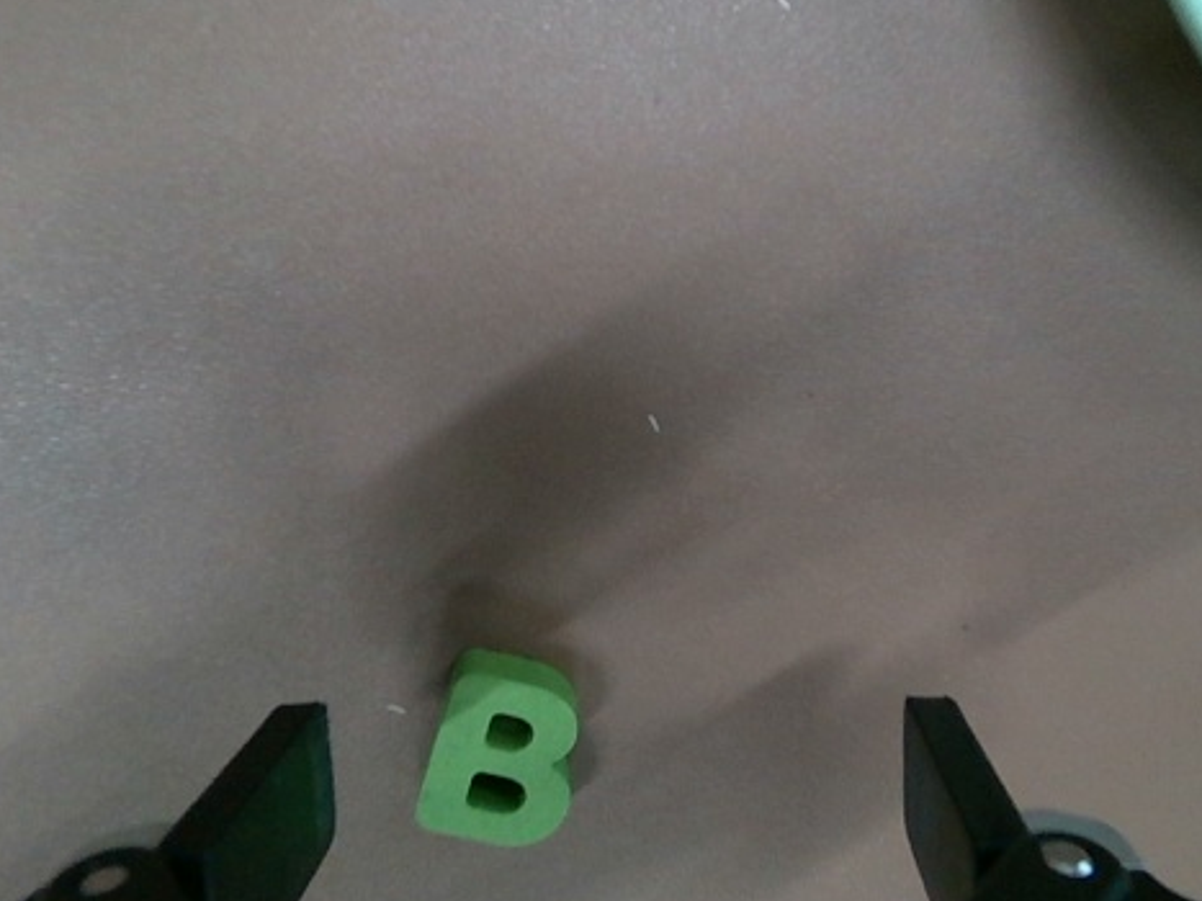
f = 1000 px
The small green letter at <498, 789>: how wide? I need it in meters. A rough figure will do.
0.02 m

